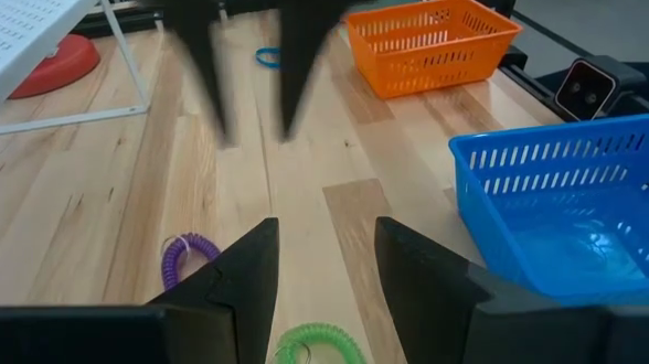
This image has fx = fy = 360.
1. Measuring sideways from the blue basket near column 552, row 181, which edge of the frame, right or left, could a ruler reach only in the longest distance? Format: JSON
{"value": "left"}
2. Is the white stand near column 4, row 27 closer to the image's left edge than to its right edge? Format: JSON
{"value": "yes"}
